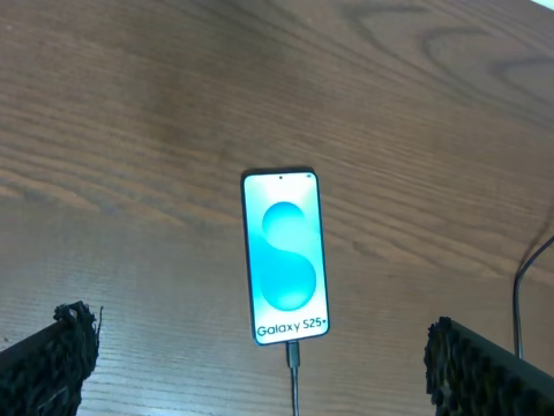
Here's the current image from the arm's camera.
Could you estimate how far pixel (126, 208) is from the camera?

About 31.9 centimetres

Could you estimate how far pixel (518, 176) is from the camera?

About 46.3 centimetres

Could you estimate how far pixel (239, 252) is from the camera?

About 34.9 centimetres

Could you estimate how far pixel (402, 356) is from the camera?

About 39.8 centimetres

Could you estimate how far pixel (115, 114) is from the camera?

About 32.0 centimetres

Could you estimate how far pixel (140, 147) is from the camera?

About 32.5 centimetres

